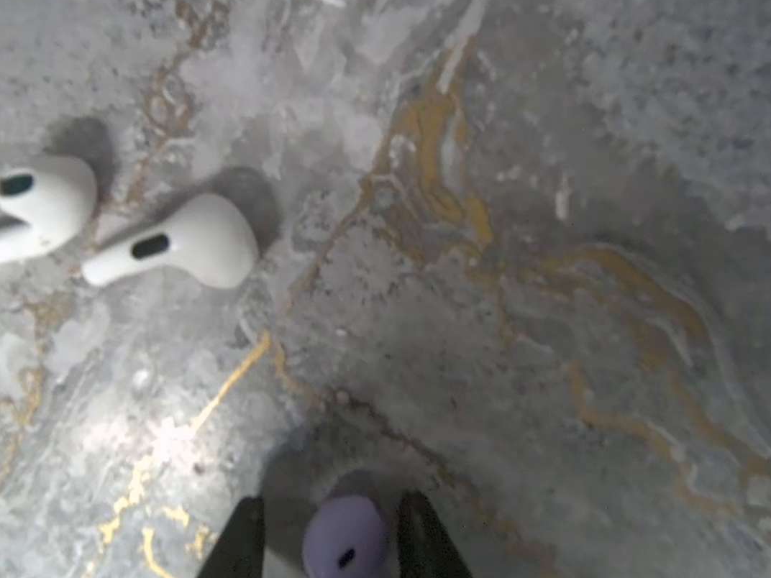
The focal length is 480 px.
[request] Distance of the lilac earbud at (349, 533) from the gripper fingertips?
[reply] 6mm
